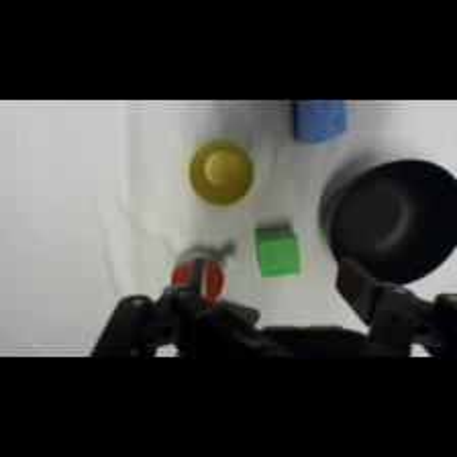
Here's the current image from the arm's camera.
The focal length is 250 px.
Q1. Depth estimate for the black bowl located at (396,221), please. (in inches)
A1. around 14.9 in

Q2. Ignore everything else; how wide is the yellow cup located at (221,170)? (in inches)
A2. around 3.6 in

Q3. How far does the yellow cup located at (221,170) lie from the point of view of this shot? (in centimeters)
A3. around 36.7 cm

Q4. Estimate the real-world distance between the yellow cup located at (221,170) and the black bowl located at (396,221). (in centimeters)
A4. around 27.9 cm

